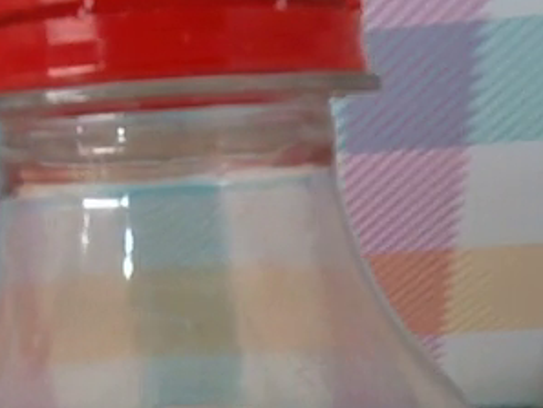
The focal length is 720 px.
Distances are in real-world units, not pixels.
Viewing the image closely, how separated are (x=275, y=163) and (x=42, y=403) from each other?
0.108 feet

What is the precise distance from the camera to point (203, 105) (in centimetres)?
6.9

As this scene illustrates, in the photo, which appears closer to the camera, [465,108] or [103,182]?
[103,182]

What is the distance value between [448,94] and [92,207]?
46.5 centimetres

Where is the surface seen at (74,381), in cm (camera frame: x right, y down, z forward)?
(-1.9, 1.7, 6.7)

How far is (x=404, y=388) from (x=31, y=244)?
0.136 feet

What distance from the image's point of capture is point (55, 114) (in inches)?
2.69

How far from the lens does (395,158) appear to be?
53.1 centimetres

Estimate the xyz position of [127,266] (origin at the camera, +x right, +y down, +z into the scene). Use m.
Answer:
(-0.014, 0.006, 0.070)

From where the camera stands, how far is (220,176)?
71 mm

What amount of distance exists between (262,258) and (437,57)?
1.465ft

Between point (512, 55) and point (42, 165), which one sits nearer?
point (42, 165)

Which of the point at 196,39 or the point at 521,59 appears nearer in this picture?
the point at 196,39

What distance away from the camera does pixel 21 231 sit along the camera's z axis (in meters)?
0.07

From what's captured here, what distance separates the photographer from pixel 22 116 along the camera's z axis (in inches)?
2.73

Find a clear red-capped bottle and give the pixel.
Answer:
(163, 397)

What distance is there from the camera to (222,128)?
70 millimetres

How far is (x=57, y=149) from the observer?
0.229 feet
